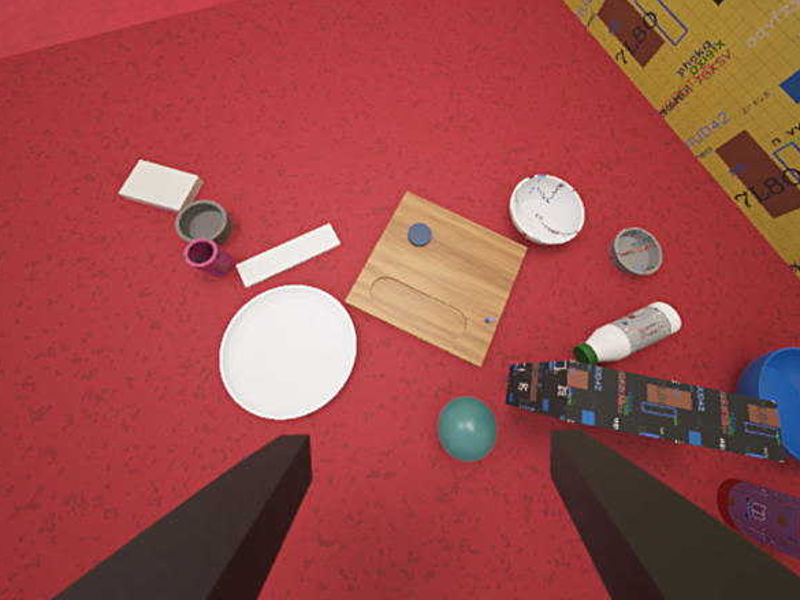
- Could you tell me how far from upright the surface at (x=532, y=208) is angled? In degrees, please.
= 90
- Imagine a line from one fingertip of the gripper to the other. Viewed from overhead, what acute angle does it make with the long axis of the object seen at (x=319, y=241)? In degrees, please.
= 29
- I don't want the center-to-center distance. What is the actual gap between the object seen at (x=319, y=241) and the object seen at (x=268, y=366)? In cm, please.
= 2.1
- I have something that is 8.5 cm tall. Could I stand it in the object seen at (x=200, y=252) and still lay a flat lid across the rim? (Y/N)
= N
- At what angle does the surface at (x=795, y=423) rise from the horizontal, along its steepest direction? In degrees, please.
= 0
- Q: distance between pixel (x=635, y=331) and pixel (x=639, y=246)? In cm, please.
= 15.3
